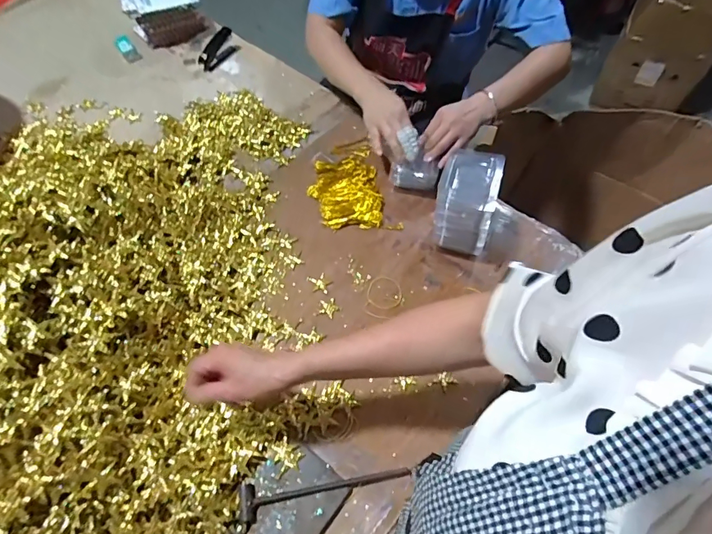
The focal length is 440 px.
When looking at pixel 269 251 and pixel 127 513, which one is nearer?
pixel 127 513

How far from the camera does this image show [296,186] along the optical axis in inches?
31.45

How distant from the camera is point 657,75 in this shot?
1.773 metres

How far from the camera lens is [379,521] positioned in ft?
1.720

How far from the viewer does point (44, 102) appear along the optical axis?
0.915 metres

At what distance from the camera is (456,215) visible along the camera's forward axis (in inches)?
25.03

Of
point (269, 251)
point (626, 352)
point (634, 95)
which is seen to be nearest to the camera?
point (626, 352)

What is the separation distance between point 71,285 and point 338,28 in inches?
27.28

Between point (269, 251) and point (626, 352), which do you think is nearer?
point (626, 352)

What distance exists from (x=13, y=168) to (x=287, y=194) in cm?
46.1

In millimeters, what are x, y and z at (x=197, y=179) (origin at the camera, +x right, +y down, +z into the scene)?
(-279, -155, 774)

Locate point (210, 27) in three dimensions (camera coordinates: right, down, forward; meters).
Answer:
(-0.339, -0.557, 1.022)

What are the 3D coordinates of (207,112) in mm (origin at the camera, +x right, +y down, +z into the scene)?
(-289, -303, 859)

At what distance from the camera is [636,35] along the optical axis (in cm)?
172.0

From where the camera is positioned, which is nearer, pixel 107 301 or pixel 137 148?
pixel 107 301

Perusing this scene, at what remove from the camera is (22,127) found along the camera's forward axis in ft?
2.849

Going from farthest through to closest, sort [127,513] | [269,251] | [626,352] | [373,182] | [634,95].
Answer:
[634,95]
[373,182]
[269,251]
[127,513]
[626,352]

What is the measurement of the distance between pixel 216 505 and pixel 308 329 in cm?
24.9

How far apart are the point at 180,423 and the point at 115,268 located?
21.7cm

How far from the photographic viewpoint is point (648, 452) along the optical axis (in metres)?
0.181

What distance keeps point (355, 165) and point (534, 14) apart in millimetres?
421

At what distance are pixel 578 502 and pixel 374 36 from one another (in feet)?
3.094

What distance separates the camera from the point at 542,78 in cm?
76.0
